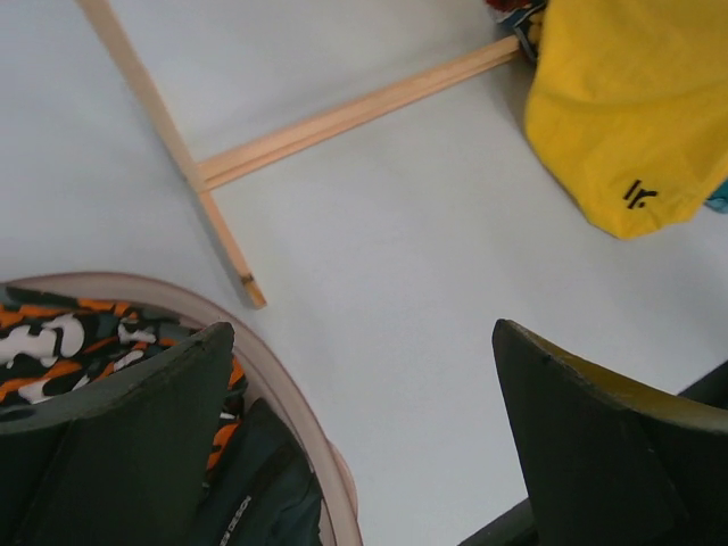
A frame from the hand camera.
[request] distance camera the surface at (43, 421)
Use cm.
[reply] It's 7 cm away.
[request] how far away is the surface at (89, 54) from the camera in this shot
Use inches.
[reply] That's 18 in.
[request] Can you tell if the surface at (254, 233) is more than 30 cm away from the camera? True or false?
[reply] true
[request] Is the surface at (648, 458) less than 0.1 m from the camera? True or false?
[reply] true
